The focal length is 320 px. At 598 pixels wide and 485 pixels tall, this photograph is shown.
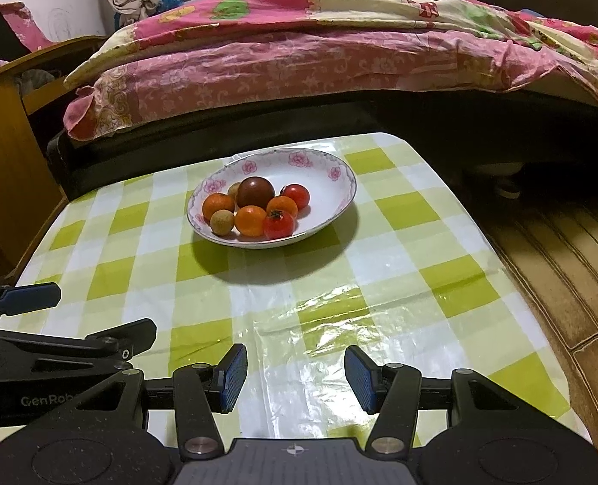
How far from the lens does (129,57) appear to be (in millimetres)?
407

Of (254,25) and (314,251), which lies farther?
(254,25)

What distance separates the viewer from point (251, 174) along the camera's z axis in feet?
1.291

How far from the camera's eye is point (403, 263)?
27.1cm

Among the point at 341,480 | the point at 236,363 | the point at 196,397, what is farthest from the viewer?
the point at 236,363

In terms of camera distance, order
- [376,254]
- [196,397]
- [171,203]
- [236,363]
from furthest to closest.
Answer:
[171,203] → [376,254] → [236,363] → [196,397]

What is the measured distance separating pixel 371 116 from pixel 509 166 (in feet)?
1.873

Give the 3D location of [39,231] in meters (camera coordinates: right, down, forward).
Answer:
(-0.740, -0.055, 0.691)

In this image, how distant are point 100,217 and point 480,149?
26.58 inches

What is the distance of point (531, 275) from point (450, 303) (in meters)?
0.506

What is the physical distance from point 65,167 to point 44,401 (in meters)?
0.481

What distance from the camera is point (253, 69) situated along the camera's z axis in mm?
419

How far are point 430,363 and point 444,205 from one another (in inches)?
7.50

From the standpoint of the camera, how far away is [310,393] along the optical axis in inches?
7.74

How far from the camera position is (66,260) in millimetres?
335

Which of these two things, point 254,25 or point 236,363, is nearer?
point 236,363

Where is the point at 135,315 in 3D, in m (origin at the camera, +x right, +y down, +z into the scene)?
(-0.153, 0.065, 0.264)

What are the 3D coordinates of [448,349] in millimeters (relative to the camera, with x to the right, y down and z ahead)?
(108, 75, 202)

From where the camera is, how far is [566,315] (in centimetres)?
46.5

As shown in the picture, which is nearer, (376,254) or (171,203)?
(376,254)

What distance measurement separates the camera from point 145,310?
0.877ft

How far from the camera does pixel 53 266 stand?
329 mm

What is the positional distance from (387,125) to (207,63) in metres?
0.300
